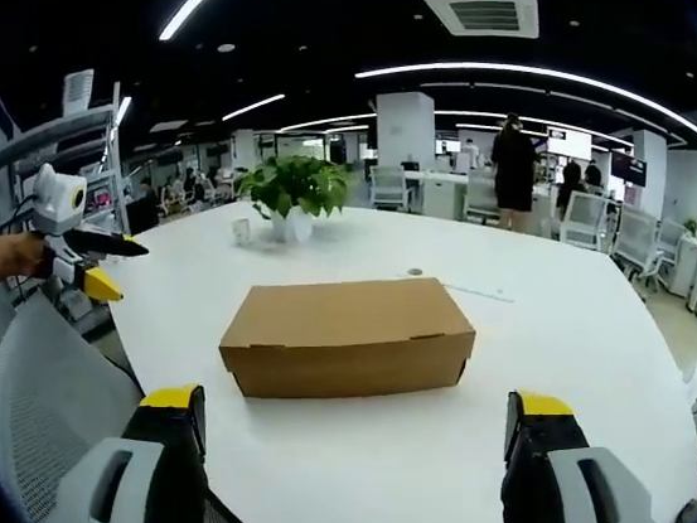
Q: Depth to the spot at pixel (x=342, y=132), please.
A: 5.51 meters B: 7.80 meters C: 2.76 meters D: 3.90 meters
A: A
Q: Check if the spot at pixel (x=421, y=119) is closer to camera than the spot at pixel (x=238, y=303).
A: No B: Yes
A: A
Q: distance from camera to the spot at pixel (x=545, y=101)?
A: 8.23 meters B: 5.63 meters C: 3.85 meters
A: C
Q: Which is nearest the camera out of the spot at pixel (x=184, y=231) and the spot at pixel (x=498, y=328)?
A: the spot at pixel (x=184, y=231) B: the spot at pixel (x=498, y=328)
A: B
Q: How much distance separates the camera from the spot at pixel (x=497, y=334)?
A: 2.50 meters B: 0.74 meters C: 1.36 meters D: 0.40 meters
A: D
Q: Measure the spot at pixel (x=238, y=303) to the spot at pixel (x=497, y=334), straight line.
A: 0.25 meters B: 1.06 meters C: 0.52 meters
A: C
